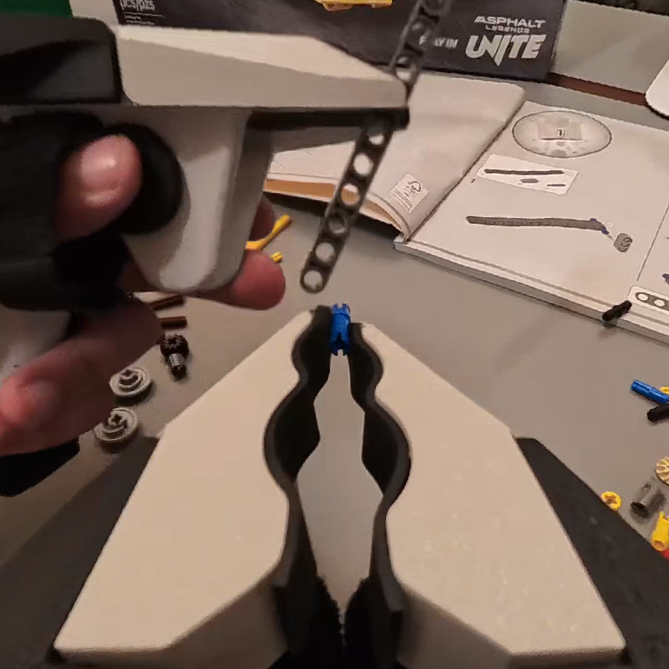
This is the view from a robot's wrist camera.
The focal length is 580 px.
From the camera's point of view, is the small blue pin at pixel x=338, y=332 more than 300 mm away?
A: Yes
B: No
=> B
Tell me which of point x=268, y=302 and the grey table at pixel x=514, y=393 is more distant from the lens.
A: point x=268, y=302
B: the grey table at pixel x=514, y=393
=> B
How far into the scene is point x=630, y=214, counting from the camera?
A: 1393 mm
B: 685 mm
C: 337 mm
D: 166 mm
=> C
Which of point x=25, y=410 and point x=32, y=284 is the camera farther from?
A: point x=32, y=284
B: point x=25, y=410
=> B
